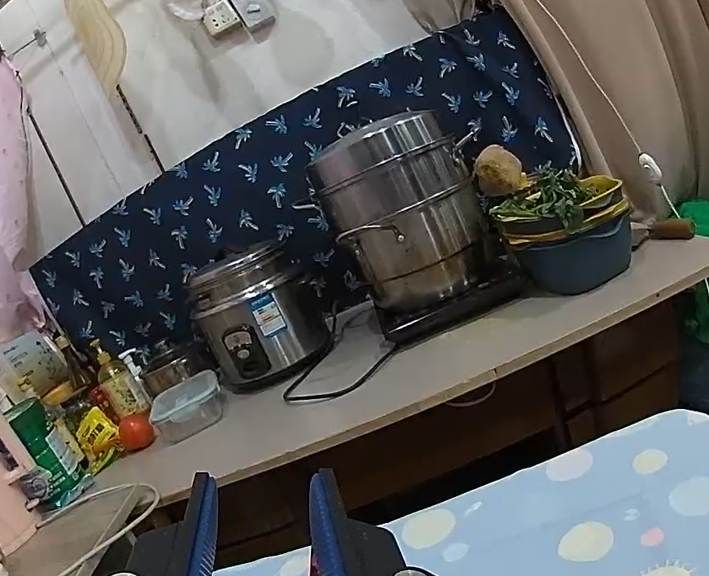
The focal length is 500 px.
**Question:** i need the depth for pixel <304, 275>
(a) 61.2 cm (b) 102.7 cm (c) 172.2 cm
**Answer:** (b)

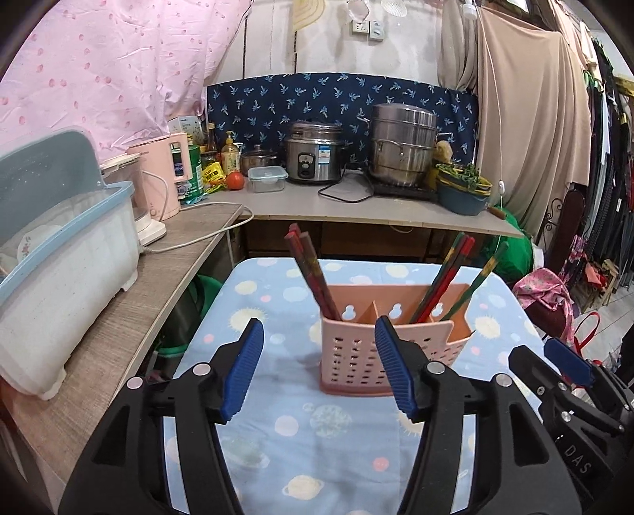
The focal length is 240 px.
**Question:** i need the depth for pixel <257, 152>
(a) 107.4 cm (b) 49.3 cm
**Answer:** (a)

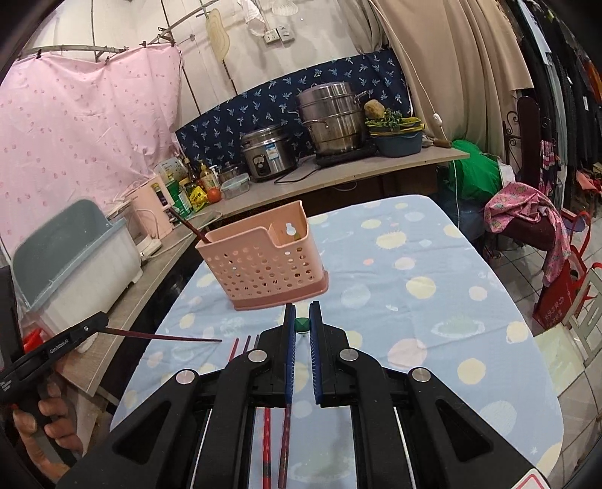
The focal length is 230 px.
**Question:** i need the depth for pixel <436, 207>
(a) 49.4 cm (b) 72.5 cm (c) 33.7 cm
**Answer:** (a)

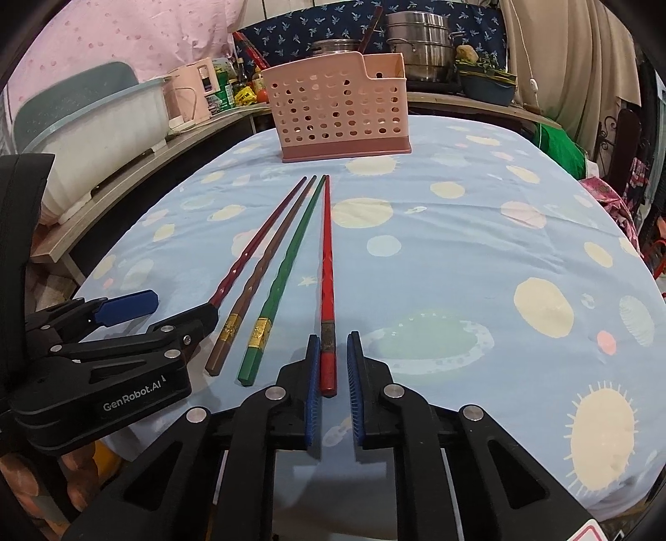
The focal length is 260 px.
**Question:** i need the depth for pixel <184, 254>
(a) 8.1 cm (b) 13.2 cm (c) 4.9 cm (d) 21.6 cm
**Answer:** (d)

